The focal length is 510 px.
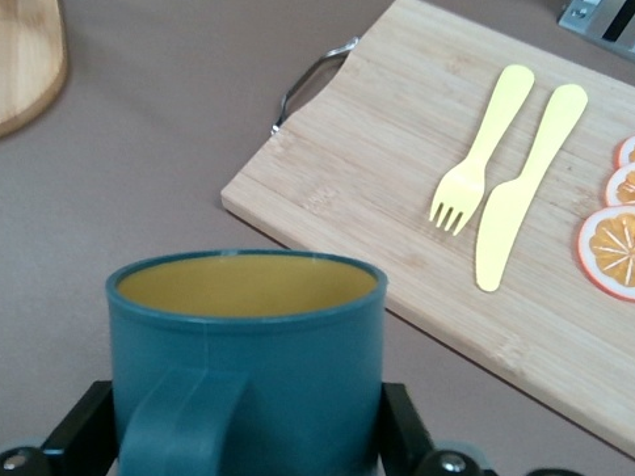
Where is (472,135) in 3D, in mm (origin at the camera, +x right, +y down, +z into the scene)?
(101, -67, 338)

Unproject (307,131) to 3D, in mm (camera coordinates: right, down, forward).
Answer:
(-7, -70, 334)

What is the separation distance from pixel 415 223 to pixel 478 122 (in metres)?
0.094

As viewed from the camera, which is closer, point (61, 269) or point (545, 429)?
point (545, 429)

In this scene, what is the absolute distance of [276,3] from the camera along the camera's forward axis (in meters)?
0.424

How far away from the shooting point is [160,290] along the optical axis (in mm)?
151

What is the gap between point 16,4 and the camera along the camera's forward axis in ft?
1.299

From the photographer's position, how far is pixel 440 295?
28.2 cm

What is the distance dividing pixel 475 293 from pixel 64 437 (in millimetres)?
221

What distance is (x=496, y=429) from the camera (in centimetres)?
26.5

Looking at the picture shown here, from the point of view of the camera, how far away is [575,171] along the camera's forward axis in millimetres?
327

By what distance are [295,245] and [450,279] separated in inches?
3.51

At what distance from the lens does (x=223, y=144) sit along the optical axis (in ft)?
1.138

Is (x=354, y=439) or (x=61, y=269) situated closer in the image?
(x=354, y=439)

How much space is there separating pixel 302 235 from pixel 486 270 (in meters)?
0.104

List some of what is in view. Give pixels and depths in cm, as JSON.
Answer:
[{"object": "cup", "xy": [251, 391], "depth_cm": 10.6}]

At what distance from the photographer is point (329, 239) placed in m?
0.296

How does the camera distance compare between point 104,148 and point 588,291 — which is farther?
point 104,148
